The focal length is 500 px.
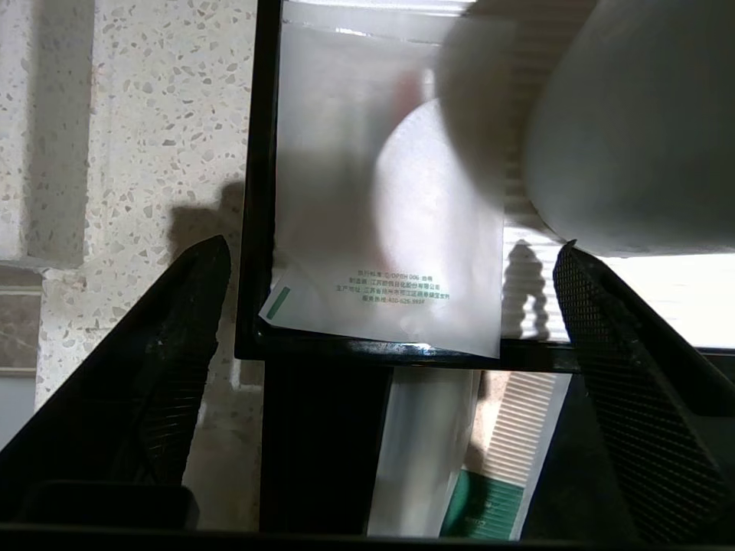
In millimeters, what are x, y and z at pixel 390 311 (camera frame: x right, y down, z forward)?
(7, 11, 152)

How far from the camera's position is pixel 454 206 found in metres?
0.15

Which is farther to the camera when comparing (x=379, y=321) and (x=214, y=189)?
(x=214, y=189)

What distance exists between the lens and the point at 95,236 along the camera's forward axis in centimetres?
24.2

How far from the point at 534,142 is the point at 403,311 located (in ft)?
0.21

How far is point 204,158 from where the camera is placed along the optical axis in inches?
9.48

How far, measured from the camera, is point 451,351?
153 mm

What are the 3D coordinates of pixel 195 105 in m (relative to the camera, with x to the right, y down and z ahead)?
(-0.085, -0.084, 0.244)

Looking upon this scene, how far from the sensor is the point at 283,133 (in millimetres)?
159

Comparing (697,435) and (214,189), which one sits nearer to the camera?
(697,435)

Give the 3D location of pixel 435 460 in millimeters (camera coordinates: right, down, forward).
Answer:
(26, 70, 187)

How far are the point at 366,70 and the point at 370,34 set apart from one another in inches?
0.48

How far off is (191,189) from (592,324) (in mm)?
197

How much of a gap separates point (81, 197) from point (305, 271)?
0.15 m

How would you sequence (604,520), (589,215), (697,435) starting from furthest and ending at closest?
(604,520) > (589,215) > (697,435)

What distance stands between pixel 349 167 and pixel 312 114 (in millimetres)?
21

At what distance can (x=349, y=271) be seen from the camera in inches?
6.06

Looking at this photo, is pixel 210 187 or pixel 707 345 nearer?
pixel 707 345

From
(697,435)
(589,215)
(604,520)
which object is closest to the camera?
(697,435)

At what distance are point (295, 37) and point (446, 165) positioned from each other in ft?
0.22

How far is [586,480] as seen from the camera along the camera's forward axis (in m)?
0.20

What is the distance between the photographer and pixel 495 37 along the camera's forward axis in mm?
161

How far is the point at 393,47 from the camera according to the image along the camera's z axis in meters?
0.16
